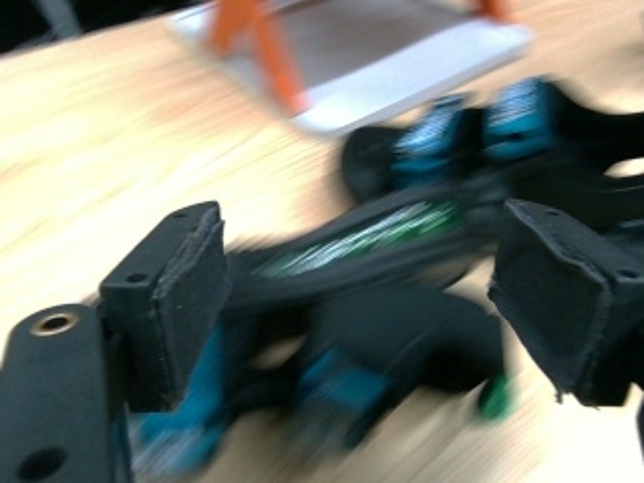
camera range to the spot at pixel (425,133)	0.213 meters.
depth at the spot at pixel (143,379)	0.076 meters.
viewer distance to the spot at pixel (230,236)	0.251 meters.
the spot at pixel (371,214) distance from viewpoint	0.155 meters.
